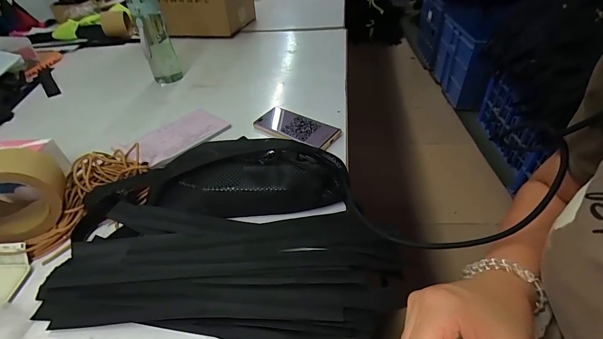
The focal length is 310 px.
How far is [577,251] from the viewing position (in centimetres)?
21.0

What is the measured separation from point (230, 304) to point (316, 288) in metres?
0.097

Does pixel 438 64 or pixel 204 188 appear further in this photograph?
pixel 438 64

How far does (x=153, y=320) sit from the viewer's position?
33.4 cm

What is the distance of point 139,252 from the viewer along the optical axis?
1.299ft

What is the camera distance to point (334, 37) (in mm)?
997

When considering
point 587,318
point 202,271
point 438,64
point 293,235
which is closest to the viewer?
point 587,318

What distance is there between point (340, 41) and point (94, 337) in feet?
3.198

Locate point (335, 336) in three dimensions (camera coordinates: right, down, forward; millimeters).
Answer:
(35, 170, 316)

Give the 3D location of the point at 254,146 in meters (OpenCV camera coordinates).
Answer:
(-0.080, -0.039, 0.523)

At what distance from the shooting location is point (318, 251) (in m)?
0.394

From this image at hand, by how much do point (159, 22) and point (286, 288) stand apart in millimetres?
642

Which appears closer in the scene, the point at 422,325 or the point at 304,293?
the point at 422,325

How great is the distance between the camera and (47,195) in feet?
1.348

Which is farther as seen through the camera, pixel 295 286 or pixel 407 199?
pixel 407 199

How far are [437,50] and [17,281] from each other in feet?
8.925

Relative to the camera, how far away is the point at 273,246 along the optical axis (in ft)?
1.309

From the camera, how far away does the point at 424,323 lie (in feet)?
0.693

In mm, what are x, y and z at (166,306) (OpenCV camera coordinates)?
(-147, 149, 339)

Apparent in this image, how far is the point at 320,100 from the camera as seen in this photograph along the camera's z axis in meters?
1.130

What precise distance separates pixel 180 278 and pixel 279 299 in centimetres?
11.8

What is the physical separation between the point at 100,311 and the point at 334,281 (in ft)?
0.854

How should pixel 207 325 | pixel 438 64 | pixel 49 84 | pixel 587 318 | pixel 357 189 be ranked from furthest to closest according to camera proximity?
pixel 438 64, pixel 357 189, pixel 49 84, pixel 207 325, pixel 587 318
